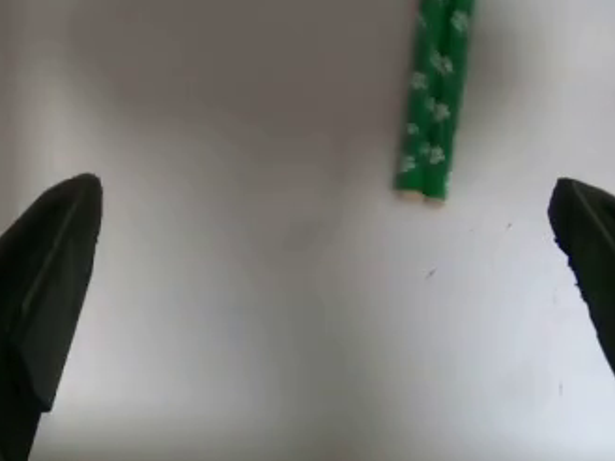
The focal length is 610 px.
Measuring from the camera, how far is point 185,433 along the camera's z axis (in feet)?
0.692

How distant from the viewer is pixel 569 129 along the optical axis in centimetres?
18.5

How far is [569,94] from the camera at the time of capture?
182 mm

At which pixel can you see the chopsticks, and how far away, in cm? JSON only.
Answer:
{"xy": [442, 96], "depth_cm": 18.0}

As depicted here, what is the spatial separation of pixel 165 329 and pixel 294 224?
0.055 meters

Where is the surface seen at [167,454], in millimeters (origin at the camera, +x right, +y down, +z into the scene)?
(-49, 78, 213)

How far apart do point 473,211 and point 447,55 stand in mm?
49

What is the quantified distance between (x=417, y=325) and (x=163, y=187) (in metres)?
0.093

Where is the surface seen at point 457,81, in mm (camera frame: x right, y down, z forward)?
(44, -44, 179)

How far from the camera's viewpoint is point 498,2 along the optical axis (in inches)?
6.94

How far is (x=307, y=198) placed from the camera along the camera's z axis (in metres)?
0.193

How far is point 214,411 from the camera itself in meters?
0.209

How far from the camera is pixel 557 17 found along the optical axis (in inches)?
6.95

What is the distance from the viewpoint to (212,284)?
19.9 centimetres

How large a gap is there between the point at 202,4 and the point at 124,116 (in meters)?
0.041
